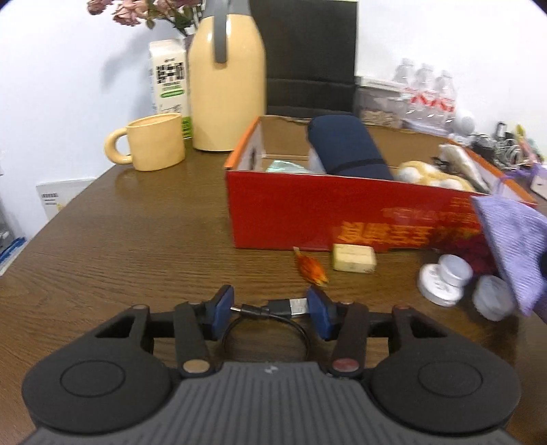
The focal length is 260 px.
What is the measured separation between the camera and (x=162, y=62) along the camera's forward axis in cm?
39.6

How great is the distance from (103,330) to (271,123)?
1.149 feet

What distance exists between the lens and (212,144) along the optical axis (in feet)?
1.35

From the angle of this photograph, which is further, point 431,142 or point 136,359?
point 431,142

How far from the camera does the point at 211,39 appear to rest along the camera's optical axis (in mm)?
311

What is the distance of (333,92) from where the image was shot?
0.47m

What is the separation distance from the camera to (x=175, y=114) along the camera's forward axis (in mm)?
380

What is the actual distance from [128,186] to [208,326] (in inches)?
11.99

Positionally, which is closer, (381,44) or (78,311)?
(78,311)

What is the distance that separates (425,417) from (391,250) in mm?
192

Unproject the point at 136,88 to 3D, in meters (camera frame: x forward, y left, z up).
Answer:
(0.574, 0.386, 0.400)

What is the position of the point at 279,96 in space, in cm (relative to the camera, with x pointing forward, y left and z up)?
(49.2, -1.7, 28.0)

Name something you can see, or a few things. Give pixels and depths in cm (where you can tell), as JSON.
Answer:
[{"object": "coiled black USB cable", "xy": [270, 315]}, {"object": "box", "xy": [308, 212], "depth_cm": 18.5}, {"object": "navy roll", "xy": [345, 147], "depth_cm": 22.5}, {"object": "orange candy", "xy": [311, 269], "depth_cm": 17.9}, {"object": "yellow mug", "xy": [154, 142], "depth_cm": 34.0}, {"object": "beige block", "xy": [354, 258], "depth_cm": 18.6}]

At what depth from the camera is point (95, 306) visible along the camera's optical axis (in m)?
0.15

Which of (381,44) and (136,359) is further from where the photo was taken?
(381,44)

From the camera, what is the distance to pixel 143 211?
26.5 centimetres

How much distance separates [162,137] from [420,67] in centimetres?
65.4

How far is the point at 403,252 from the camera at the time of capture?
8.23 inches
